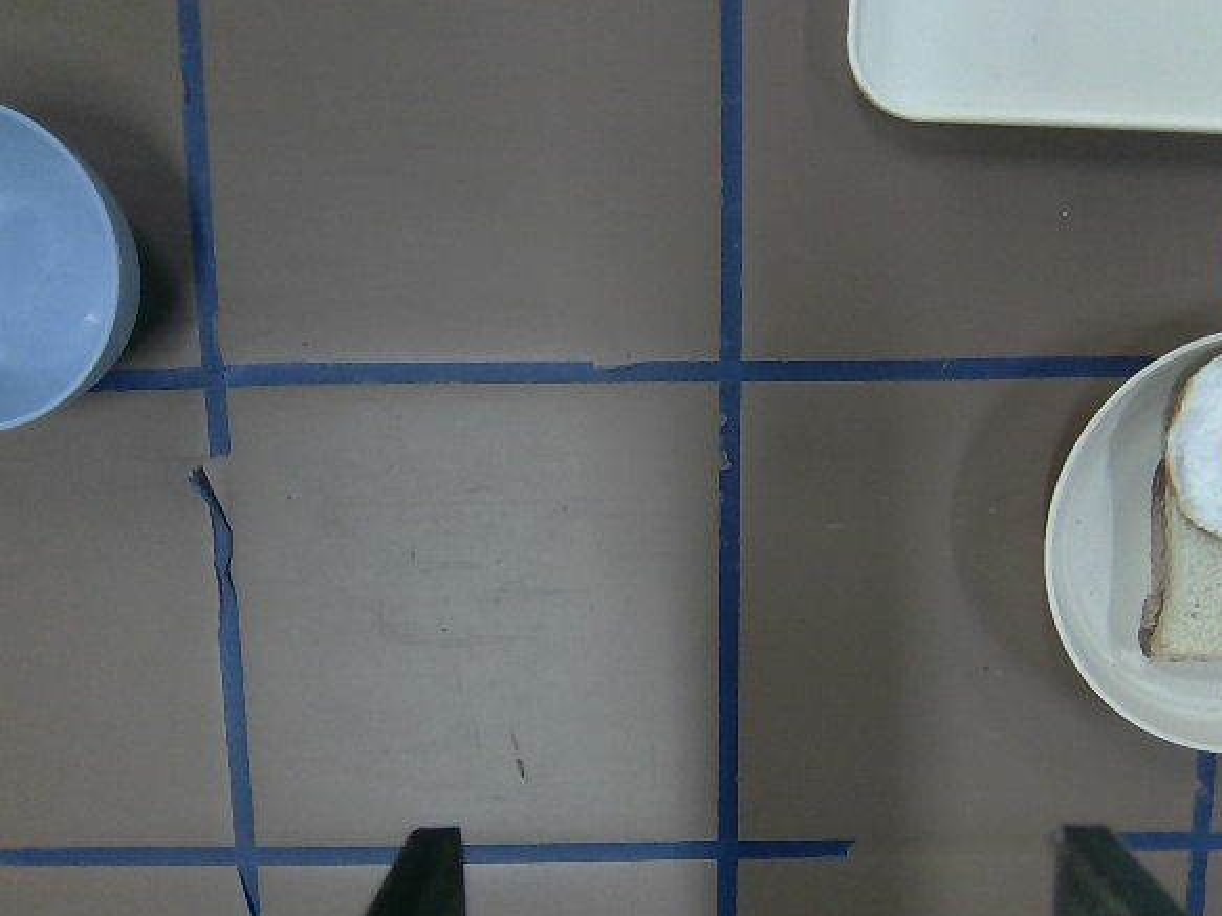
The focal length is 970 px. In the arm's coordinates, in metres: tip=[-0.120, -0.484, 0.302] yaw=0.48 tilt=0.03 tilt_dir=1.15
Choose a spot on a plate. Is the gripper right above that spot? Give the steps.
Plate: at (1208, 707)
Going straight down, the gripper lands at: (691, 562)
Gap right in the image ≈ 0.249 m
Gap up in the image ≈ -0.076 m
Image right, in the arm's axes = (cos(yaw), sin(yaw)) = (cos(0.48), sin(0.48)) = (0.887, 0.462)
Image up, in the arm's axes = (-sin(yaw), cos(yaw)) = (-0.462, 0.887)
Move = gap right * image right + gap up * image up = 0.249 * (0.887, 0.462) + (-0.076) * (-0.462, 0.887) = (0.256, 0.048) m
Goal = tip + move = (-0.120, -0.484) + (0.256, 0.048) = (0.136, -0.436) m
Distance to move = sqrt(0.256^2 + 0.048^2) = 0.260 m
Lined up (within 0.02 m)? 0.260 >= 0.02, so no
